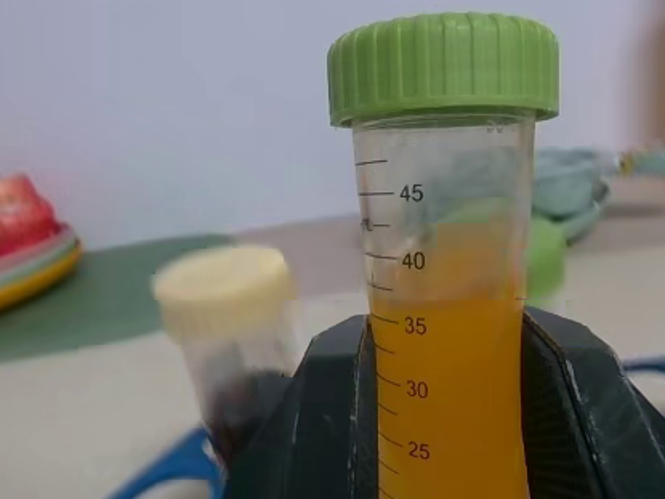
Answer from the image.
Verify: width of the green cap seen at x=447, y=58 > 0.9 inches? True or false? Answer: False.
